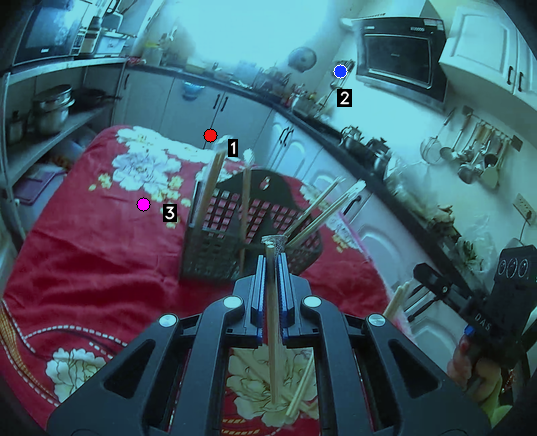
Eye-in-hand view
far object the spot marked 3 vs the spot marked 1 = spot marked 1
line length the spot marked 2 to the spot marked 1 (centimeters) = 144.6
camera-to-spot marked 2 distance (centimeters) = 162.8
